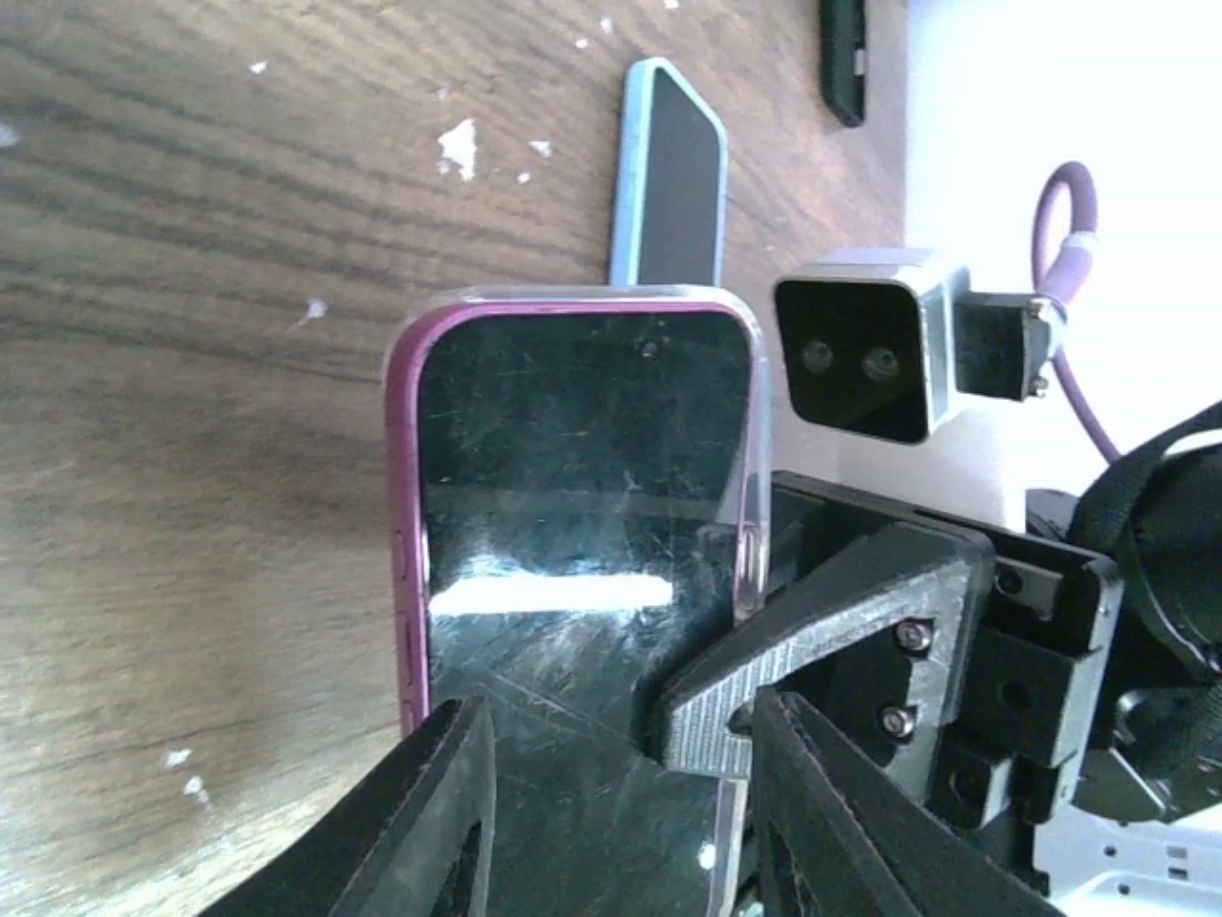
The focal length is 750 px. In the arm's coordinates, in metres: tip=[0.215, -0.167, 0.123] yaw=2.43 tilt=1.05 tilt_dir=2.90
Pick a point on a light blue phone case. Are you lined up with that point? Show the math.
Light blue phone case: pixel (638, 90)
Going straight down, the gripper lands at: (434, 691)
Offset right in the picture ≈ 0.184 m
Offset up in the picture ≈ 0.181 m
Picture right, in the arm's axes = (cos(yaw), sin(yaw)) = (cos(2.43), sin(2.43)) = (-0.757, 0.653)
Picture up, in the arm's axes = (-sin(yaw), cos(yaw)) = (-0.653, -0.757)
Move = offset right · picture right + offset up · picture up = 0.184 · (-0.757, 0.653) + 0.181 · (-0.653, -0.757) = (-0.257, -0.017) m
New position = tip + move = (0.215, -0.167) + (-0.257, -0.017) = (-0.042, -0.184) m
Length of the move = √((-0.257)² + (-0.017)²) = 0.258 m
Lined up (within 0.02 m)? 0.258 ≥ 0.02, so no
